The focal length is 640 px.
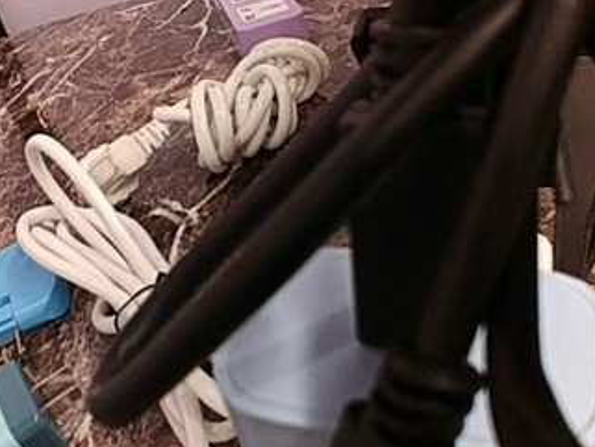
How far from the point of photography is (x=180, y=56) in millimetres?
488

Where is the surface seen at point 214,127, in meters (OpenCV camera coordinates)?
(-0.042, -0.049, 0.318)

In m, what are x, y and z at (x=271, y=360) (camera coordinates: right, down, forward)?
(-0.003, 0.014, 0.066)

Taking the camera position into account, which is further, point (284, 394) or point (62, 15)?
point (62, 15)

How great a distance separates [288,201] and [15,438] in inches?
7.75

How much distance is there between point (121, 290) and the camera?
0.256 meters

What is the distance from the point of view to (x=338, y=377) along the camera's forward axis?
0.063 m

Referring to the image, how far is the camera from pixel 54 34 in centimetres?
62.8

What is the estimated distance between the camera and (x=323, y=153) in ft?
0.188

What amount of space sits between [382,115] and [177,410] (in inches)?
7.07

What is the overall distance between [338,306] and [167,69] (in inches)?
17.18

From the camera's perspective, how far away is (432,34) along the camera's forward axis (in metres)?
0.051

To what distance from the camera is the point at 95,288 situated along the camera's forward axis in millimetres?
254

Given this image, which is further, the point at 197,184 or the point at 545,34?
the point at 197,184

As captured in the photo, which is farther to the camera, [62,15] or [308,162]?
[62,15]

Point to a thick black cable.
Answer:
(534, 217)

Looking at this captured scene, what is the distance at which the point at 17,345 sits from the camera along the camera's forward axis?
0.275m

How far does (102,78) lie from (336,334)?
0.474 m
